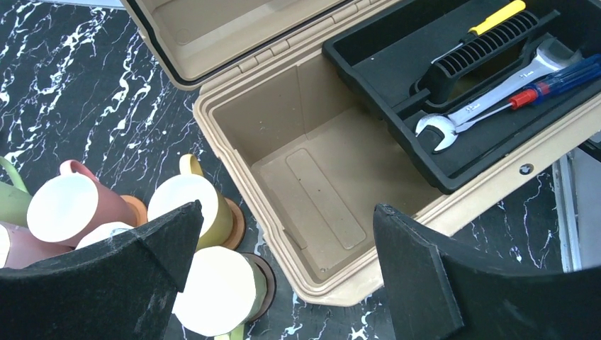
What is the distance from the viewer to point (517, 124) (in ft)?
1.081

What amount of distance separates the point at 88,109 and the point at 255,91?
379 millimetres

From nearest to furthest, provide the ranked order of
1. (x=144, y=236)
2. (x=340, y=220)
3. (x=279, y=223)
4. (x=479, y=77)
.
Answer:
(x=144, y=236), (x=279, y=223), (x=479, y=77), (x=340, y=220)

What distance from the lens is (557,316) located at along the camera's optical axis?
48mm

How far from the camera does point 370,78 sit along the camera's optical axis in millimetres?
366

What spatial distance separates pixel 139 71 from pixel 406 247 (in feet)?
1.964

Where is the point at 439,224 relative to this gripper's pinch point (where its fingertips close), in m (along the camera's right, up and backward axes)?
(0.123, -0.025, -0.105)

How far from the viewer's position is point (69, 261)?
7.7 cm

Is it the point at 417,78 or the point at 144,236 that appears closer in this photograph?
the point at 144,236

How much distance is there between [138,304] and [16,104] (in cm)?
66.8

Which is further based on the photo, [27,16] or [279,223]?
[27,16]

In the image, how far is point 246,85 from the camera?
0.324 meters

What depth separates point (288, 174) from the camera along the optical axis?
46.0 centimetres

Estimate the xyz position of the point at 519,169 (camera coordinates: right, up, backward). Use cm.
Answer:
(19.2, 0.3, -26.7)

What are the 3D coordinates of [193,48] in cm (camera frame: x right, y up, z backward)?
(-10.9, 12.6, -31.0)

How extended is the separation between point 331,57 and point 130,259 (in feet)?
0.968

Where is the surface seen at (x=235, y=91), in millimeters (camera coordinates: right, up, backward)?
(-69, 85, -322)

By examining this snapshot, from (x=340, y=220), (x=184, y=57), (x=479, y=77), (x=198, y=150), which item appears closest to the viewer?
(x=184, y=57)

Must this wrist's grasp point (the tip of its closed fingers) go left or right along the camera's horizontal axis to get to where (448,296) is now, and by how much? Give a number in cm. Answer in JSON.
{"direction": "right", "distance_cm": 4.4}

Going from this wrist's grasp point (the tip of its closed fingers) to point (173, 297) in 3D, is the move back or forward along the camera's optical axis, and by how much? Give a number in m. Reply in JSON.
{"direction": "back", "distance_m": 0.030}

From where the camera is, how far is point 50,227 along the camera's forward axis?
1.124 feet

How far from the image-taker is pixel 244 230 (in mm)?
434

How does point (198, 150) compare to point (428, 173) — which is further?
point (198, 150)

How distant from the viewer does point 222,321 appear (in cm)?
28.7

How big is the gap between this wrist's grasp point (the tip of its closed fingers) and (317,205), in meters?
0.295

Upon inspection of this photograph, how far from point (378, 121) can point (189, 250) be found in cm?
40.3

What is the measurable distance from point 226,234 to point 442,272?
1.158 ft
